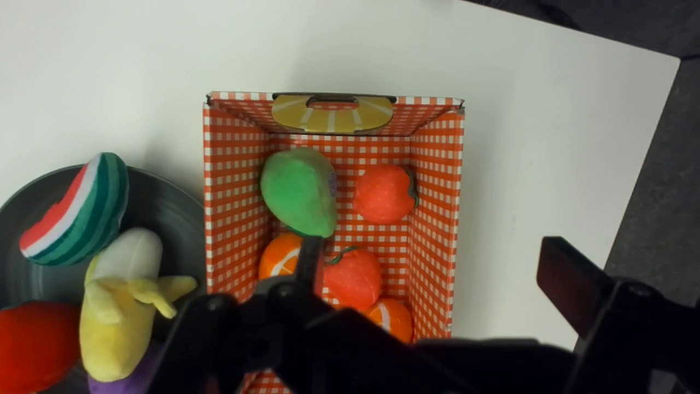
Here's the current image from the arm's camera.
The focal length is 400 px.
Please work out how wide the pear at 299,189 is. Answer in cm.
6.2
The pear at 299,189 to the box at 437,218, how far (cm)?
11.1
